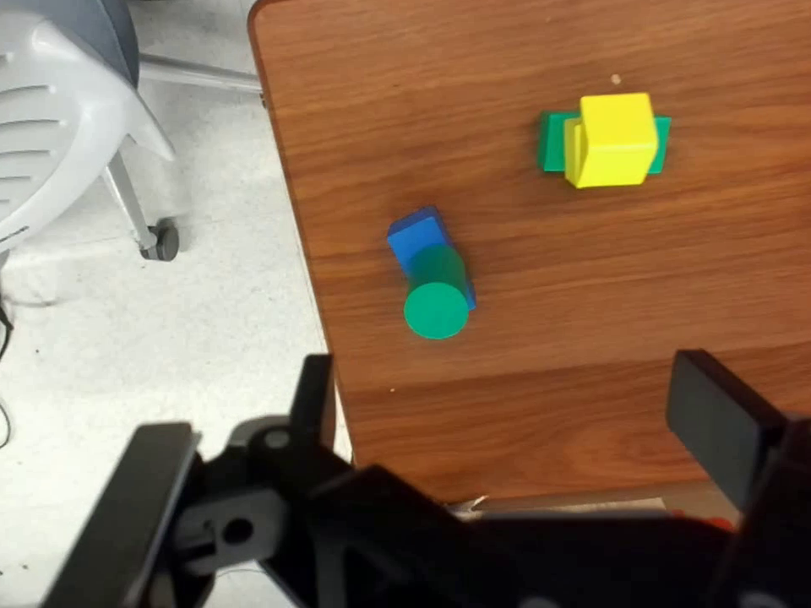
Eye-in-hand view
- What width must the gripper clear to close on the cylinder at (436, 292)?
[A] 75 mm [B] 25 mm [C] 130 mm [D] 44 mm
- B
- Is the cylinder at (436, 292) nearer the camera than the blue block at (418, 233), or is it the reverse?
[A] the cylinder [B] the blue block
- A
